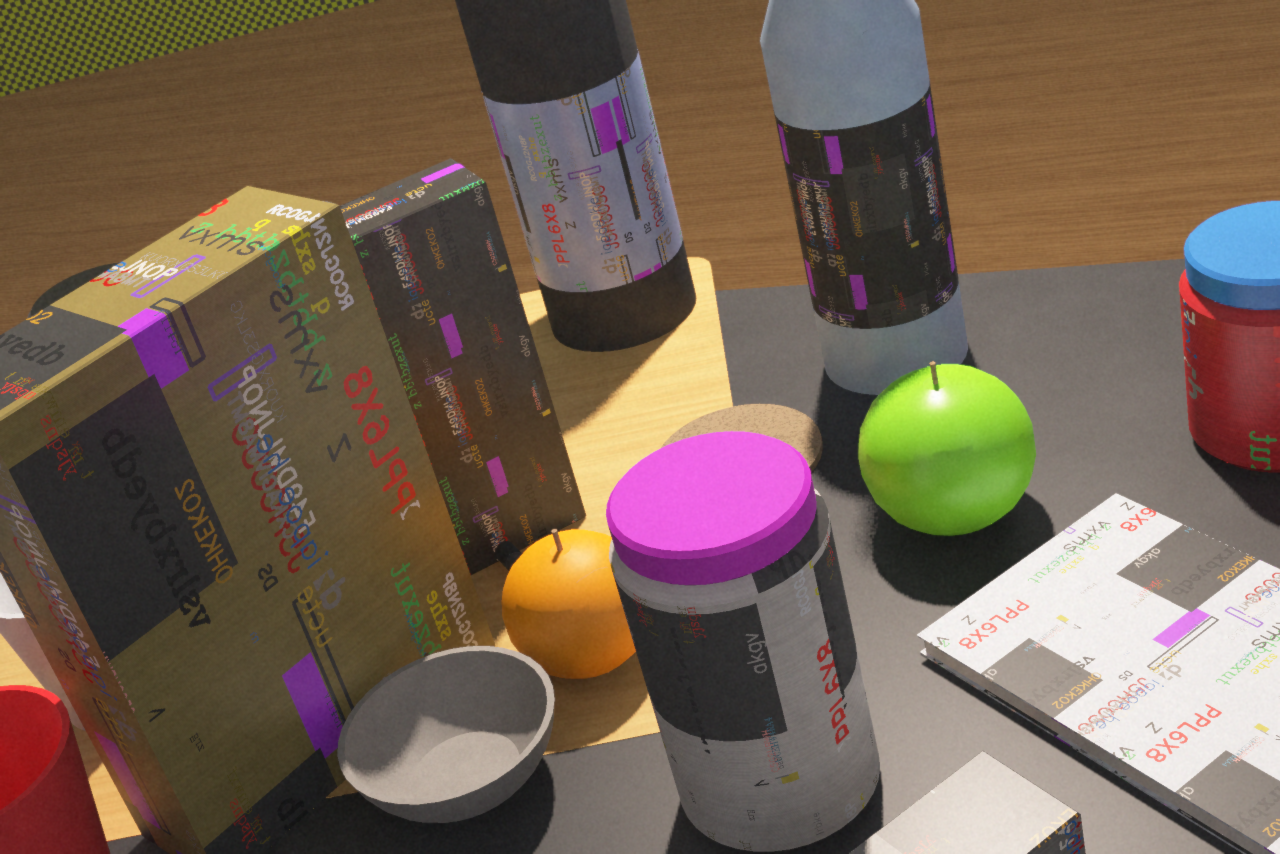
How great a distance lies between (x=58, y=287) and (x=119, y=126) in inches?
115.59

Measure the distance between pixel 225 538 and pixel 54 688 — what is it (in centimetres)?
18.2

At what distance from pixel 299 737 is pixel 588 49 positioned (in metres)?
0.390

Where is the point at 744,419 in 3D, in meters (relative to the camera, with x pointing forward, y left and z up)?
(0.898, -0.054, 0.004)

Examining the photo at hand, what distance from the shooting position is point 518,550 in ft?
2.751

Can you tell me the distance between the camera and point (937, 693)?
2.315ft

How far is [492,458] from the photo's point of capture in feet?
2.702

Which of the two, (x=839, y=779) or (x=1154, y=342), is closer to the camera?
(x=839, y=779)

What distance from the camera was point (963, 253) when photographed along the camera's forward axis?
2463mm

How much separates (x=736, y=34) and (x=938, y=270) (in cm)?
259.2

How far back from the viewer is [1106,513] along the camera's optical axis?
0.760 m

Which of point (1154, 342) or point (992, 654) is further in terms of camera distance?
point (1154, 342)

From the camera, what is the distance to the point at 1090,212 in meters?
2.478

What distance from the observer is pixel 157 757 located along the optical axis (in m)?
0.665

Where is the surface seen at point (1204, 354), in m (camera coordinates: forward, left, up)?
(0.756, -0.245, 0.031)

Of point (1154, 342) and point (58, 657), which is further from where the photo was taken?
point (1154, 342)

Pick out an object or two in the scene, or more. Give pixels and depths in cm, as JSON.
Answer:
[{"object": "jar", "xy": [744, 639], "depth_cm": 59.2}, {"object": "box", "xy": [466, 358], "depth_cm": 79.6}]

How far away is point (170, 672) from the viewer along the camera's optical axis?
661 mm
